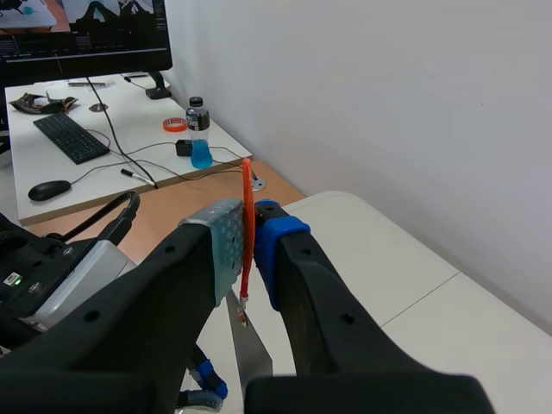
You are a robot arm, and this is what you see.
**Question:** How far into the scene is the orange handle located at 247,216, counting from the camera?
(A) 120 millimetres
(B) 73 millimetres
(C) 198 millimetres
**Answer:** A

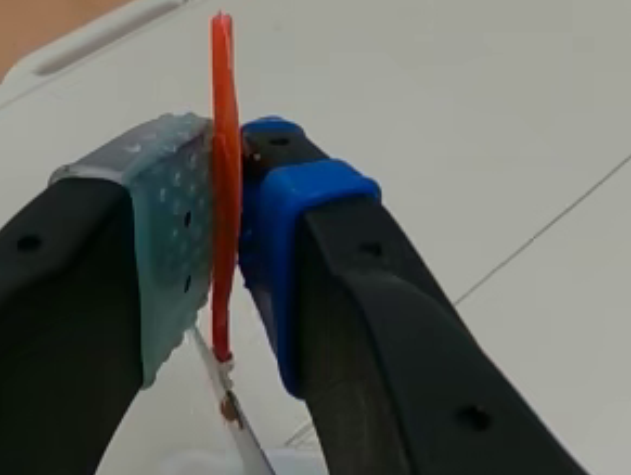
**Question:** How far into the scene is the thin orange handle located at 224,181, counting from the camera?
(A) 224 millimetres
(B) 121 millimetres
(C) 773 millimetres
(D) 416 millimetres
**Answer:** B

